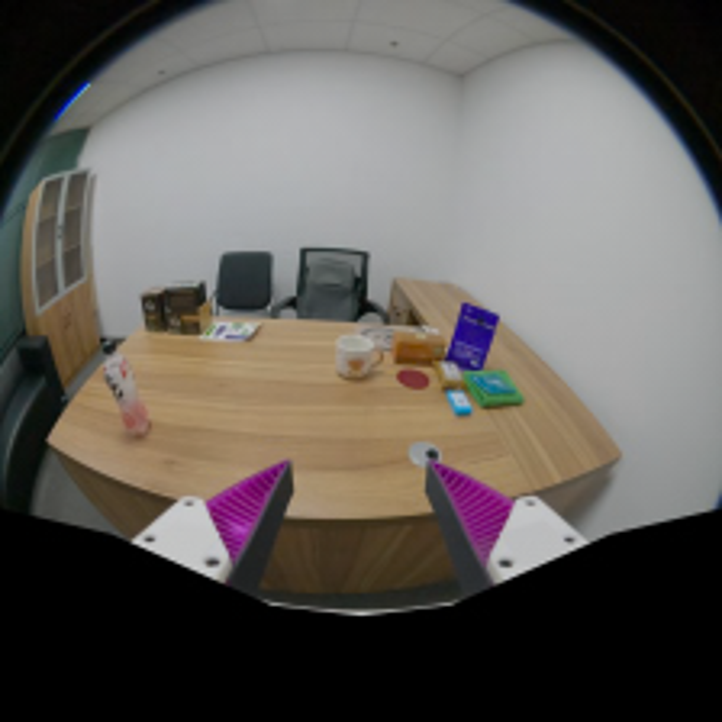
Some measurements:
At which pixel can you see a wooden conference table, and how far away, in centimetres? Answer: (291,427), 55.0 centimetres
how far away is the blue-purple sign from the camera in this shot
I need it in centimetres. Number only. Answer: 78.5
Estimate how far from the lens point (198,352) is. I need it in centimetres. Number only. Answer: 73.7
